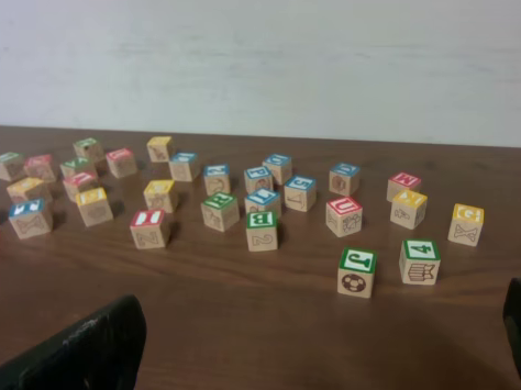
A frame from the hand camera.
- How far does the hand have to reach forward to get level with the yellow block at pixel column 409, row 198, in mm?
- 291 mm.
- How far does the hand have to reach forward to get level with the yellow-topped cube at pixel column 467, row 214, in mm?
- 259 mm.
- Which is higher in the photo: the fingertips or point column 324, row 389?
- The fingertips.
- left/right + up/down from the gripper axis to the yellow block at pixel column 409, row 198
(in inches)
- 4.1 in to the right, then 4.1 in down.
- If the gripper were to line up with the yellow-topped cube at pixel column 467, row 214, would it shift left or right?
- Right.
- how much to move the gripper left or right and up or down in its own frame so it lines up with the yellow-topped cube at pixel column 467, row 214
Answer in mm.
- 160 mm to the right, then 108 mm down.
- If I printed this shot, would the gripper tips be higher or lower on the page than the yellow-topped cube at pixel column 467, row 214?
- Lower.
